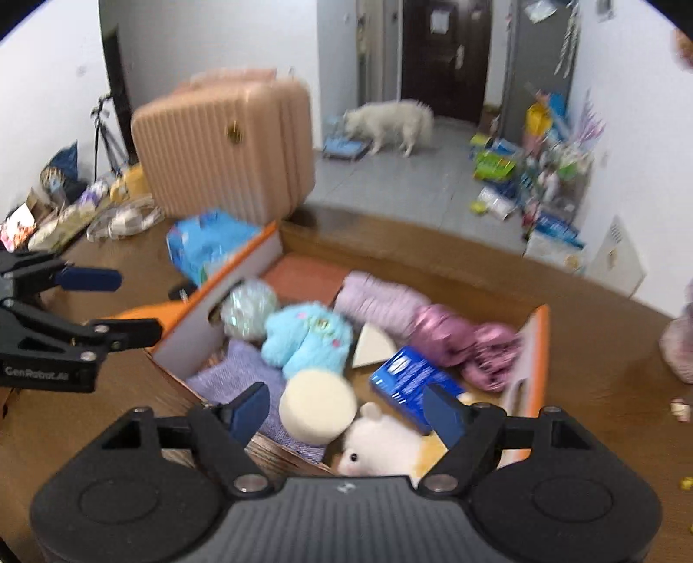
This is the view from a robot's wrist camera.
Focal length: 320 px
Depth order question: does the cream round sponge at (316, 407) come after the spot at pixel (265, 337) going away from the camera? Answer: no
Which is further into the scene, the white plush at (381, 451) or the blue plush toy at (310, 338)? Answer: the blue plush toy
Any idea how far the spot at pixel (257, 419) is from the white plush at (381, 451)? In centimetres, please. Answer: 14.1 centimetres
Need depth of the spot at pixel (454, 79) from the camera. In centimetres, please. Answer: 351.7 centimetres
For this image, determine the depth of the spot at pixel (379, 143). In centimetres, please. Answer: 271.8 centimetres
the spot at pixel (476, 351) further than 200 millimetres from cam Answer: yes
